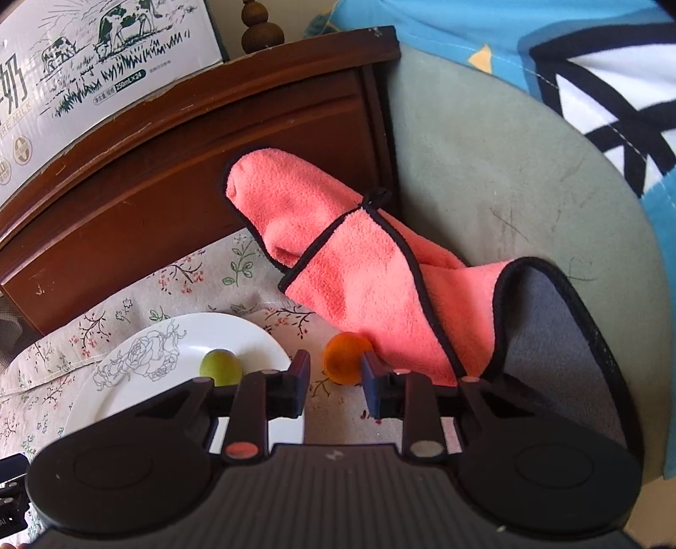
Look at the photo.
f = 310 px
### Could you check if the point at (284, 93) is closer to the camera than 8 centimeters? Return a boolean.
False

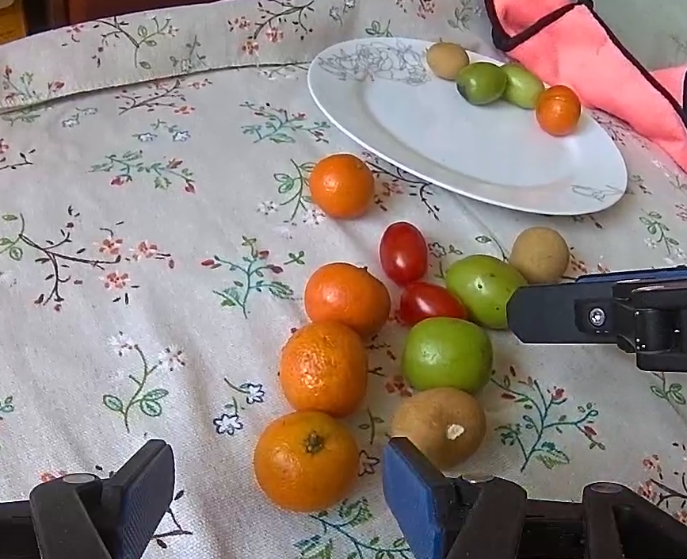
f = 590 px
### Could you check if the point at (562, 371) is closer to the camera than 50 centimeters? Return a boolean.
True

